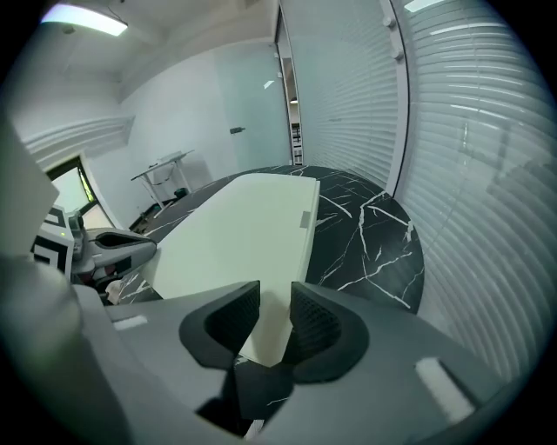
Of the table located at (375,234) and pixel (255,107), the shallower in depth is the table located at (375,234).
From the camera's viewpoint, the farther of pixel (242,107) and pixel (162,181) is pixel (162,181).
The additional distance from the camera to pixel (169,178), beyond pixel (200,125), is 1.6ft.
The depth at pixel (274,160) is 6.6ft.
